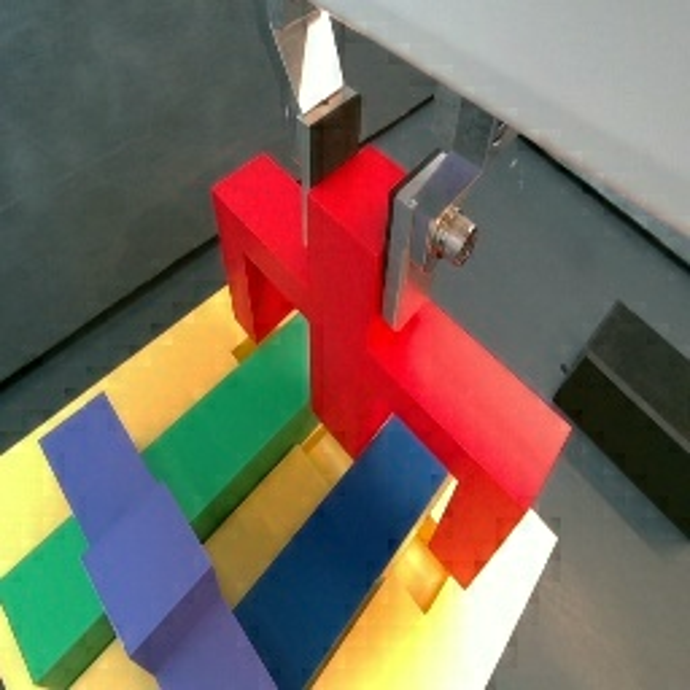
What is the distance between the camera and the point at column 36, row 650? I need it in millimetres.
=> ~161 mm.
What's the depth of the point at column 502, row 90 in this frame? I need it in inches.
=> ~2.7 in.
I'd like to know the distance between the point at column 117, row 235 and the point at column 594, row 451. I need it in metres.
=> ~0.394 m.
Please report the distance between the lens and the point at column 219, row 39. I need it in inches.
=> ~14.1 in.
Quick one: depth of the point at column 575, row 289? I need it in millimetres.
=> ~412 mm.
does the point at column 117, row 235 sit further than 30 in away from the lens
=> Nope.
